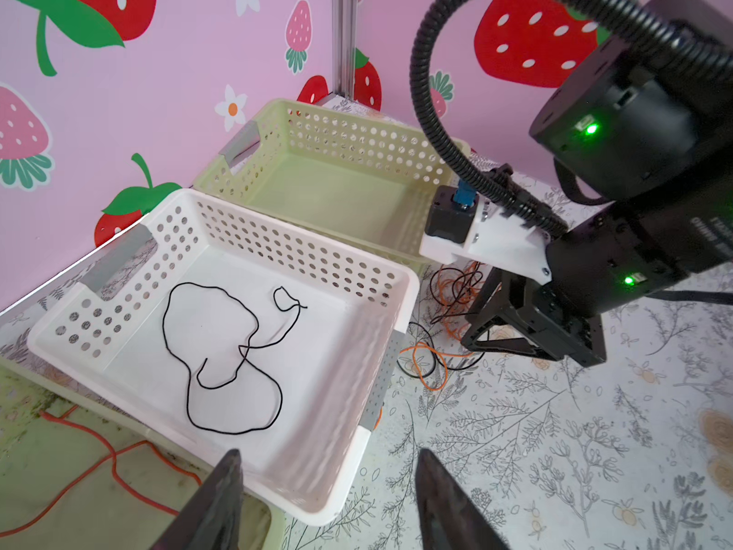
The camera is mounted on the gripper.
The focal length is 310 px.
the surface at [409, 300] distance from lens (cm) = 28
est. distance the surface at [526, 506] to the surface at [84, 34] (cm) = 62
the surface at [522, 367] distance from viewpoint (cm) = 35
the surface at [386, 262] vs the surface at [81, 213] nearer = surface at [386, 262]
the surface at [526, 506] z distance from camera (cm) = 28
